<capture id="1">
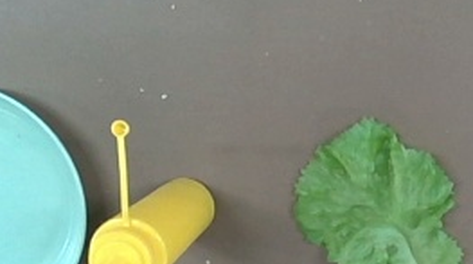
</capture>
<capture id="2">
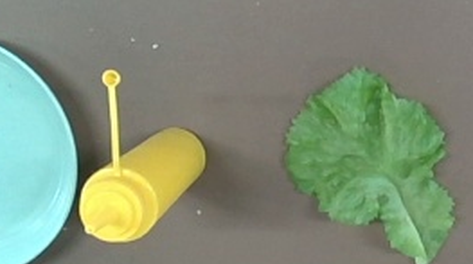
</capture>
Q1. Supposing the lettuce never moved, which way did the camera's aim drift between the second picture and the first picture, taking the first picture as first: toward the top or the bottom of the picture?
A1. The bottom.

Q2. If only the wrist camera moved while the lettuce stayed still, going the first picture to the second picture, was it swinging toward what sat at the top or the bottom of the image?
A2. The bottom.

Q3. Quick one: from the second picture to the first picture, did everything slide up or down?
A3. Down.

